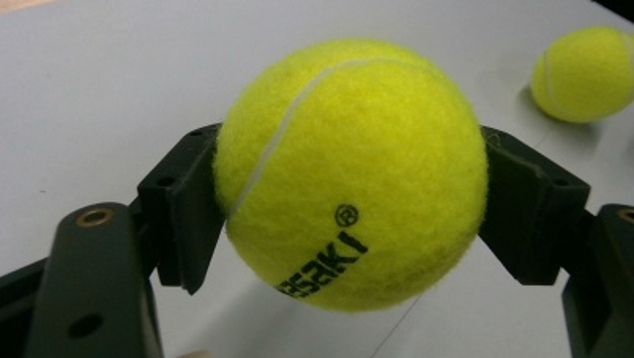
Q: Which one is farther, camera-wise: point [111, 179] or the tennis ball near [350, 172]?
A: point [111, 179]
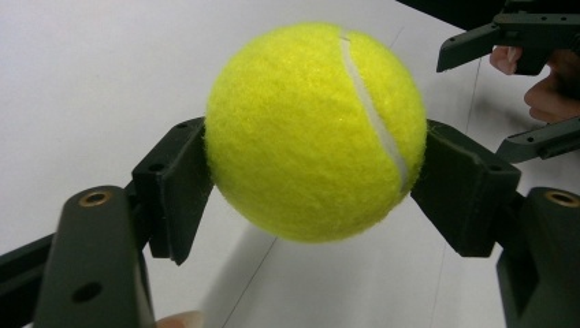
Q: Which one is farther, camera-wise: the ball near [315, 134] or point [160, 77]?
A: point [160, 77]
